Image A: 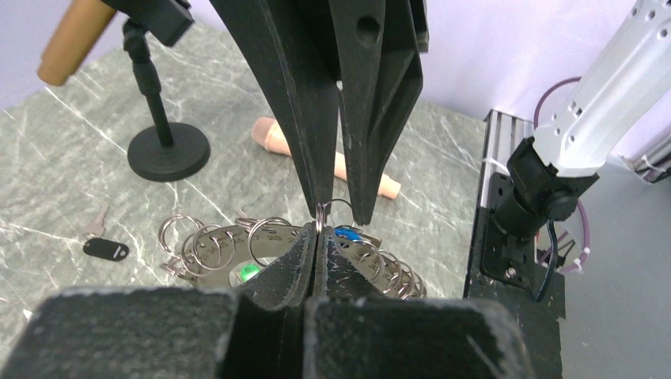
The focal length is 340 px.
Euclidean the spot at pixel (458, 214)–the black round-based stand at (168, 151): 43 cm
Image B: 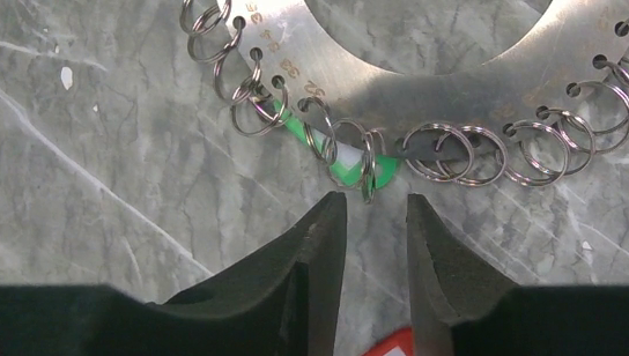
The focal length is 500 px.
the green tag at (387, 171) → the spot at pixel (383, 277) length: 4 cm
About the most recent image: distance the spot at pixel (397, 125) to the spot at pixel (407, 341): 8 cm
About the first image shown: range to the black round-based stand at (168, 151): 48 cm
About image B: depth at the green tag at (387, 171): 17 cm
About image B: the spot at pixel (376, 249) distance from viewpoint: 18 cm
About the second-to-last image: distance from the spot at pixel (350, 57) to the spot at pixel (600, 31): 62 cm
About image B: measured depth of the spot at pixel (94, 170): 20 cm
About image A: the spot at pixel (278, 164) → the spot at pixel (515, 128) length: 47 cm
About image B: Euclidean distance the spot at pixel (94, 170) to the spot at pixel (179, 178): 3 cm
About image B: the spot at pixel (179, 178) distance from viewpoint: 19 cm
